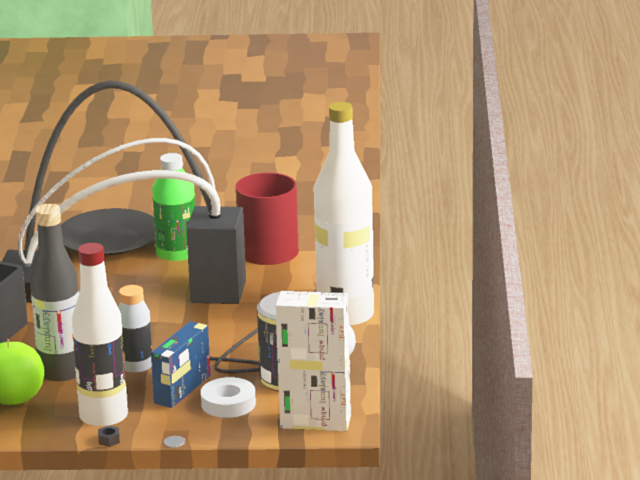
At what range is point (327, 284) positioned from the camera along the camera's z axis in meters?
3.071

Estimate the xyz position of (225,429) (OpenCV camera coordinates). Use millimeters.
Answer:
(-117, 234, 2854)

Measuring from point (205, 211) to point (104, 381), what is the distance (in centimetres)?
38.9

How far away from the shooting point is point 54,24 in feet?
14.955

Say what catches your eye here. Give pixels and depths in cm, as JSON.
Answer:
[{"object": "bottle", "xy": [98, 344], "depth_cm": 281.9}]

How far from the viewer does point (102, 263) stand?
279.8cm

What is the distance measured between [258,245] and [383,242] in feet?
6.022

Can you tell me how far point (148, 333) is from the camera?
2978 mm

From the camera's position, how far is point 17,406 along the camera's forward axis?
291.8cm

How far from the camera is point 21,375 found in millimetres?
2881

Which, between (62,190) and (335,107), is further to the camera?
(62,190)

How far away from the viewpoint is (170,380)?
2.886m

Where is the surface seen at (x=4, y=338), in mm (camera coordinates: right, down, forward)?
(-418, 131, 3067)

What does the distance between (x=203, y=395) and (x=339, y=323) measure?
22.6cm

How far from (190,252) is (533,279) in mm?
1875

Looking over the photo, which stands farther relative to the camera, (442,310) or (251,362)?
(442,310)

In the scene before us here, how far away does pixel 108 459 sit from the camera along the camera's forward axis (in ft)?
9.270
